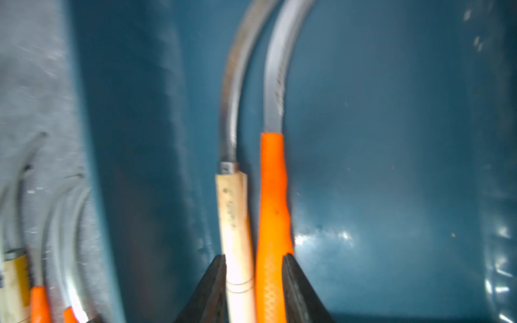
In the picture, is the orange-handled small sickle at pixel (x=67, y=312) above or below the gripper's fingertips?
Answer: below
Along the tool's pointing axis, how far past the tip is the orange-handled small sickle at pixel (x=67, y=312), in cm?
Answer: 5.7 centimetres
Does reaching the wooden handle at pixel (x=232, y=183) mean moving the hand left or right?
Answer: left
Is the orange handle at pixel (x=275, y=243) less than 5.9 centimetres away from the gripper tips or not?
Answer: yes
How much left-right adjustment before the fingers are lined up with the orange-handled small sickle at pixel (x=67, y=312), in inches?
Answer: left 9.1 inches
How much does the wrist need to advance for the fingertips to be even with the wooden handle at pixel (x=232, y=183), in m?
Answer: 0.050 metres
